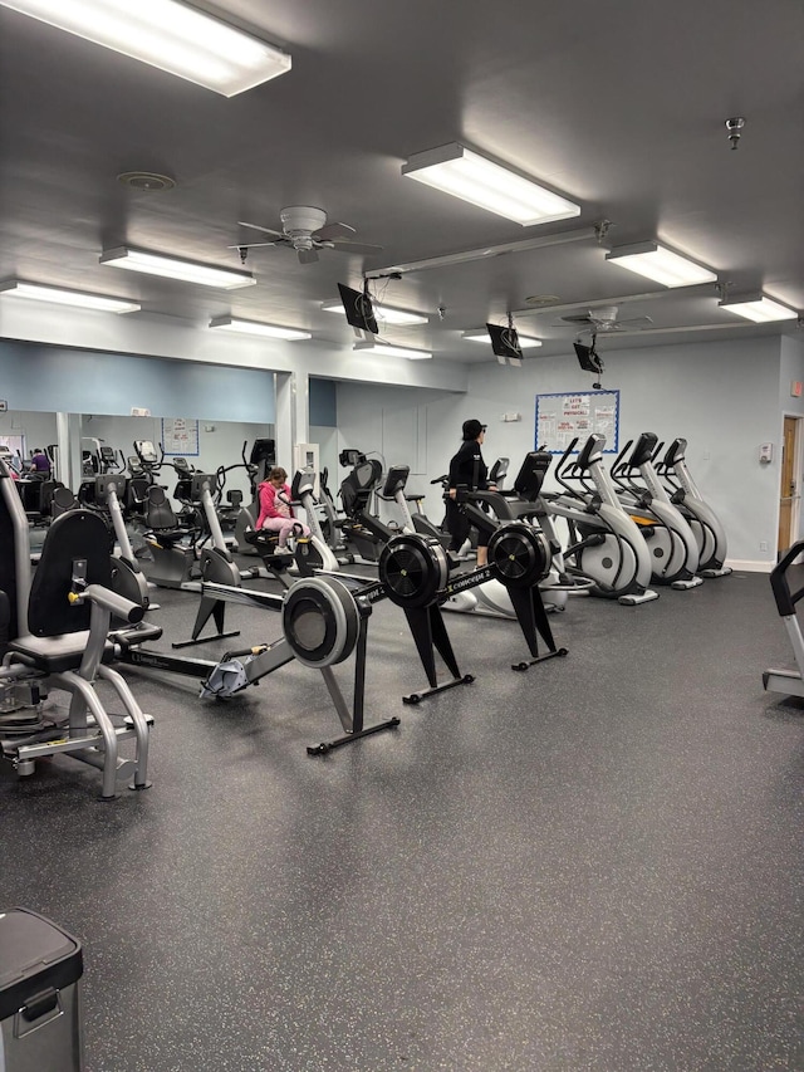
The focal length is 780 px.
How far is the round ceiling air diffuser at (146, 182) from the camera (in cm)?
424.6
